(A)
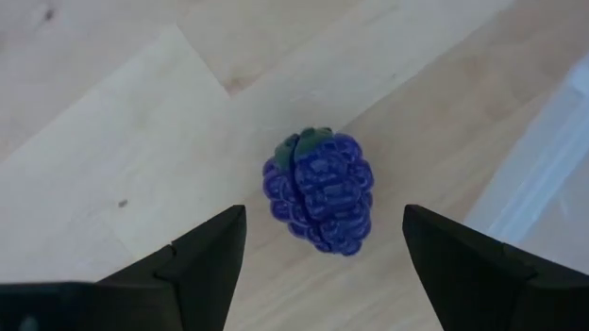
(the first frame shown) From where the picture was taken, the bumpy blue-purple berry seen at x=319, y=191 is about 12.1 centimetres away.
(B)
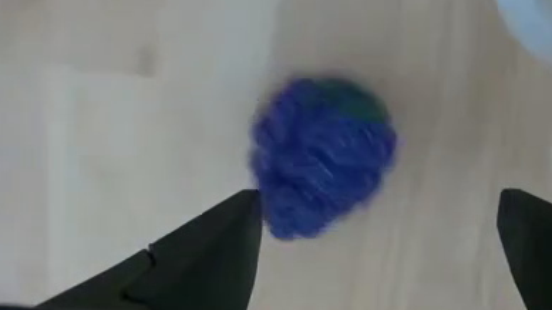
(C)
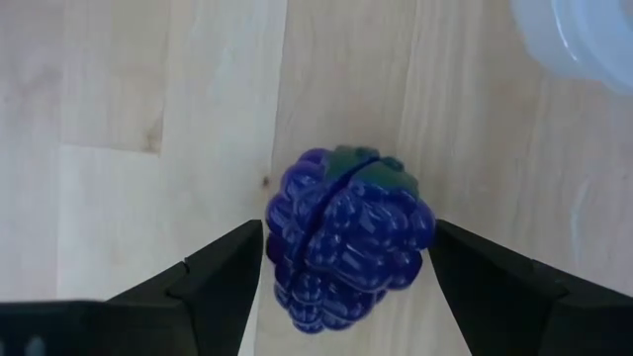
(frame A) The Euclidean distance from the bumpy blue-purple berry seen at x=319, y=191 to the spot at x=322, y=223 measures 1.5 centimetres.
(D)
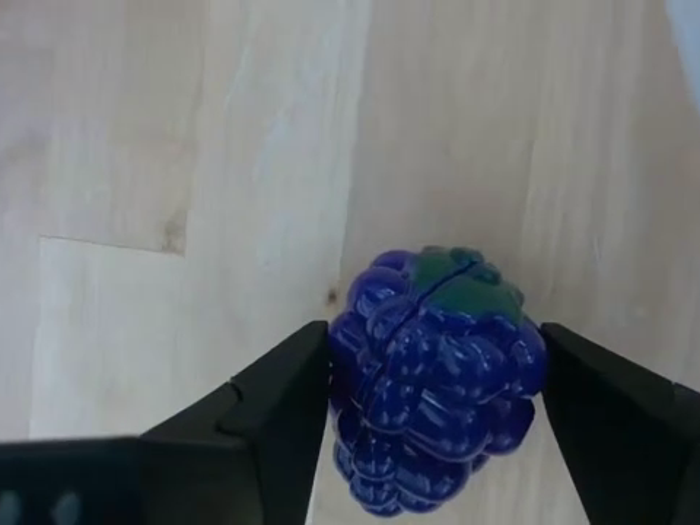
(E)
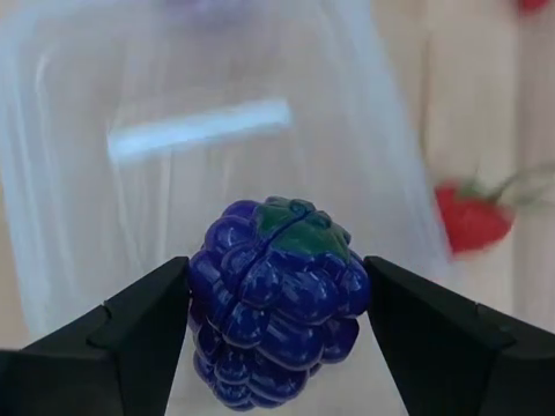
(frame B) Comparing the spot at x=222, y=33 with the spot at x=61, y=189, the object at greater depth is the spot at x=61, y=189.
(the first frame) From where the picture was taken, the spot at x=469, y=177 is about 16.3 centimetres away.
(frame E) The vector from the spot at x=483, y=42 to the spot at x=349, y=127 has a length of 8.5 centimetres.
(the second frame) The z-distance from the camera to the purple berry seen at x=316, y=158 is 15.6 centimetres.
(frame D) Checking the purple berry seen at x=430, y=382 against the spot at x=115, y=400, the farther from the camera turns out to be the spot at x=115, y=400.
